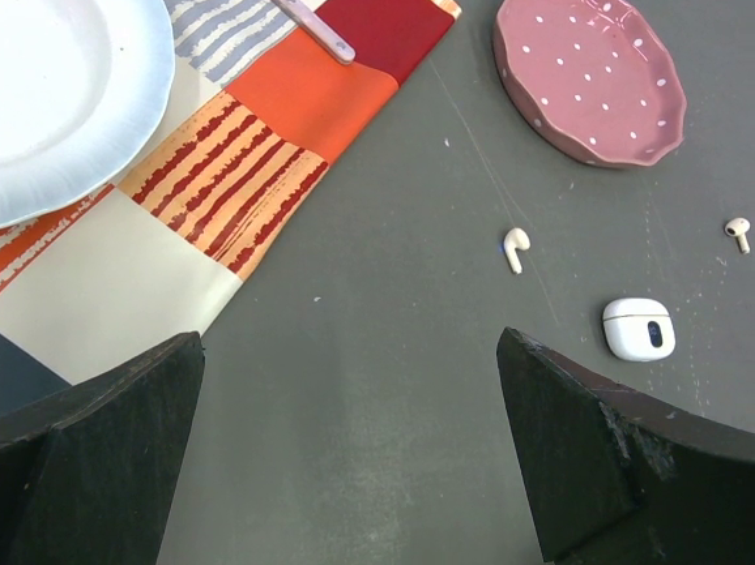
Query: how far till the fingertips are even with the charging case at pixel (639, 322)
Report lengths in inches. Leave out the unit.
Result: 4.9
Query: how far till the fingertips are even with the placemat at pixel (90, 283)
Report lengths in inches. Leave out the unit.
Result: 3.2
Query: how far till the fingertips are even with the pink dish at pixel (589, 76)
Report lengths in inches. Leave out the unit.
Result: 13.2
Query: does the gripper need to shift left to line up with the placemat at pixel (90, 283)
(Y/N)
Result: Y
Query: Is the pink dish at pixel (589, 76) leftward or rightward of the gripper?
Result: right
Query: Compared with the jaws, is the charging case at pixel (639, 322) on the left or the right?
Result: right
